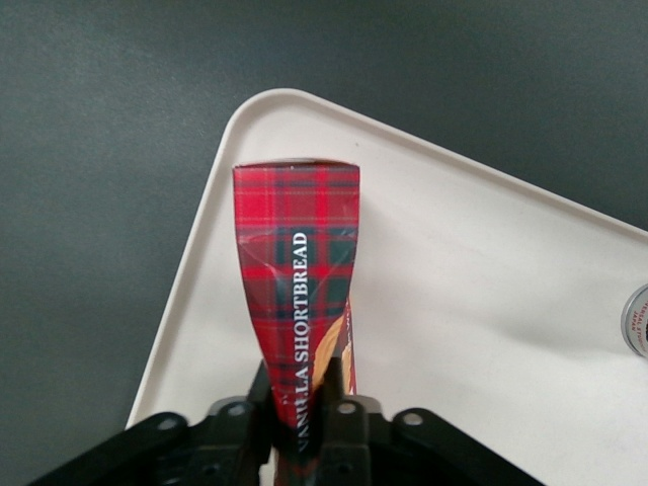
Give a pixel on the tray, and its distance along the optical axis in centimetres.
<486, 294>, 23.9cm

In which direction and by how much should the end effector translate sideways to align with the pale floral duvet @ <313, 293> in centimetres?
Not in the image

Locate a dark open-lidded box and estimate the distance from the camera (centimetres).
No dark open-lidded box in this image

